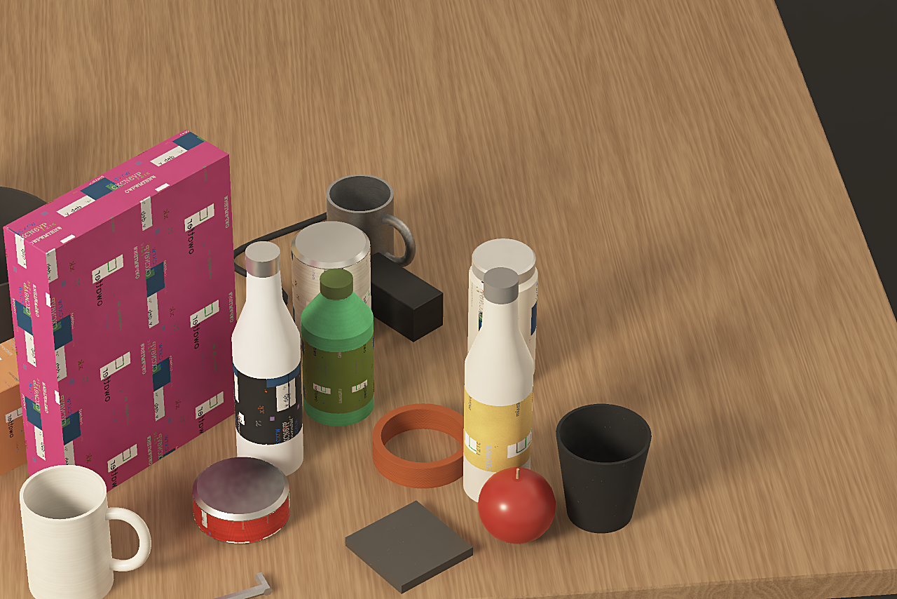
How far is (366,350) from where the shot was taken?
104.54 inches

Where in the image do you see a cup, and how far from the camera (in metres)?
(602, 464), 2.512 metres

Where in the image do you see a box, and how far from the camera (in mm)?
(126, 311), 2525 mm

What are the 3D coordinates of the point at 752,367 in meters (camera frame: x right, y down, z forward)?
(0.287, 0.064, 2.765)

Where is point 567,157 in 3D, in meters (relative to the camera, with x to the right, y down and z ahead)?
(0.123, -0.147, 3.042)

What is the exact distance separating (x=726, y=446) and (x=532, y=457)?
17.8cm

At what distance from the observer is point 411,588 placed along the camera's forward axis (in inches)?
99.04

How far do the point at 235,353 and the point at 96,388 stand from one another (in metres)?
0.125

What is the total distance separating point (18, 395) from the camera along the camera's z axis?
2.597 metres

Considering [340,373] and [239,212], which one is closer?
[340,373]

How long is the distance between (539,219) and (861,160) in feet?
4.676

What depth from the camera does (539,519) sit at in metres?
2.530

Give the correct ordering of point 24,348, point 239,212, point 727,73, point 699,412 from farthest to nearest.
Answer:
point 727,73 > point 239,212 > point 699,412 > point 24,348

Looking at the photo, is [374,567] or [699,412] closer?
[374,567]

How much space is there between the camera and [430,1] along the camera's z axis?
3.289m

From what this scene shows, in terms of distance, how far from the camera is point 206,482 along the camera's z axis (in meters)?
2.572

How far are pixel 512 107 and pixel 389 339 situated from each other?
1.382ft

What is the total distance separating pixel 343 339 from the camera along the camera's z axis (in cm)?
263.0

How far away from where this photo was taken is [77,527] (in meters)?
2.441
